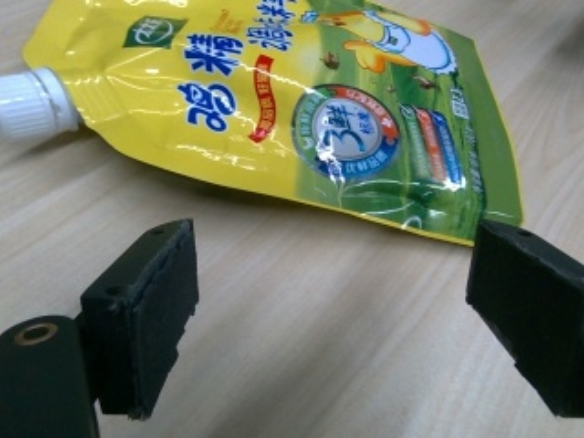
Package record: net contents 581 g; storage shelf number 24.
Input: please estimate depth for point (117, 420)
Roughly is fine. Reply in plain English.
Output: The scene depth at point (117, 420) is 9 cm.
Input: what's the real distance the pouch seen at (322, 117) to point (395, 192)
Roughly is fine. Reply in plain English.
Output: The segment joining the pouch seen at (322, 117) and point (395, 192) has a length of 4 cm.
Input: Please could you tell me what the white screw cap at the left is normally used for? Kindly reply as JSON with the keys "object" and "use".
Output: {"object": "white screw cap", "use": "closing the package's opening so the contents stay sealed in and can be poured out when needed"}
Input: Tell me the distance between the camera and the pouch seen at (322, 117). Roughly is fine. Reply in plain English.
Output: The pouch seen at (322, 117) sits 15 cm from the camera.
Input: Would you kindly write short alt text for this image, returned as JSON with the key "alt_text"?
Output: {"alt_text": "A yellow and green pouch with a white cap on a light wood-grain surface, with black gripper fingers in the foreground"}
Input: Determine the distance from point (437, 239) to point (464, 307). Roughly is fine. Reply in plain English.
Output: Between point (437, 239) and point (464, 307), the distance is 3 cm.
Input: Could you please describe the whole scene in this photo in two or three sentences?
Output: A shiny yellow and green spouted pouch with a white cap lies on a pale wood-grain surface. Its front carries Chinese lettering, a round badge with a large 3, and a cartoon bird. Two black gripper fingers reach into the lower part of the view from the left and right.
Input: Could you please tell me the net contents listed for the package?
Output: 581 g
